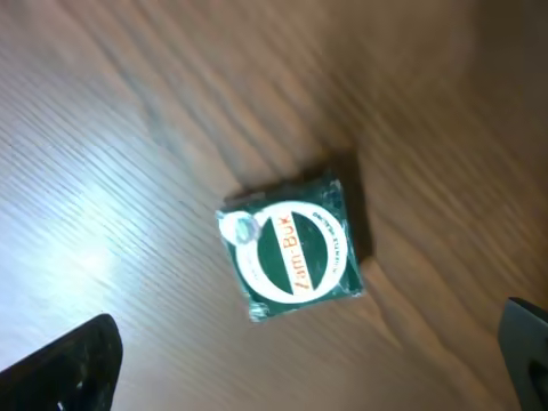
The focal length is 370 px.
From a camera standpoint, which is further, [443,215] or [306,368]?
[306,368]

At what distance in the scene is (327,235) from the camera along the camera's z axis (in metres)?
0.185

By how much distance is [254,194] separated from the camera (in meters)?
0.199

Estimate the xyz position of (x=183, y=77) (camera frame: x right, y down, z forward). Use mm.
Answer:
(-45, -64, 186)

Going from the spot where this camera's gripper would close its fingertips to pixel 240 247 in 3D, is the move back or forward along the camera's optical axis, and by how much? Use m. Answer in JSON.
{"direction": "forward", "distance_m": 0.090}

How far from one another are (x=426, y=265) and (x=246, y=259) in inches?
4.35

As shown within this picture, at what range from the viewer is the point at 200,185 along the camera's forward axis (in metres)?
0.201

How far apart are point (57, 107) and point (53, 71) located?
0.017 m

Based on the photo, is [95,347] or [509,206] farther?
[509,206]

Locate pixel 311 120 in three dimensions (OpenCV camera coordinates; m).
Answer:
(0.020, -0.045, 0.194)

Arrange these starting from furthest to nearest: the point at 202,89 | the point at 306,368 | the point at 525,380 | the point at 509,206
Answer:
1. the point at 306,368
2. the point at 509,206
3. the point at 202,89
4. the point at 525,380

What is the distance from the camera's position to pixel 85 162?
196 millimetres

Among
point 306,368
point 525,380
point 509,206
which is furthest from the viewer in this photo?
point 306,368

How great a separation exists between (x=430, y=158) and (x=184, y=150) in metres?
0.134

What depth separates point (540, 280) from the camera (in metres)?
0.223

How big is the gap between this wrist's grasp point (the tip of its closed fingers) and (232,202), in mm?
112

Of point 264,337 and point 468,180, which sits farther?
point 264,337

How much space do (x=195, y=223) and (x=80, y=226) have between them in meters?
0.061

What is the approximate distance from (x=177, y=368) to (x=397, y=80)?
0.687 ft

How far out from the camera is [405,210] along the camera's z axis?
208 millimetres

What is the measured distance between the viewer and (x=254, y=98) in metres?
0.190

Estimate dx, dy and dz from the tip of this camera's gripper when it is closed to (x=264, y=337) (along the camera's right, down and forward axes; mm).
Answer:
(-12, 46, 131)

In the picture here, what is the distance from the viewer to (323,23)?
18.1 cm

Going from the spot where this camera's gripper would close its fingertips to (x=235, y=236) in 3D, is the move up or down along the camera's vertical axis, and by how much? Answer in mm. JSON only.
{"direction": "up", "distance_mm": 19}

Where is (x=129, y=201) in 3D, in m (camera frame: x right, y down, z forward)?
(-0.076, -0.002, 0.202)

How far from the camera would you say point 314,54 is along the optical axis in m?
0.185

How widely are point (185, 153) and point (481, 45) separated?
0.541 ft
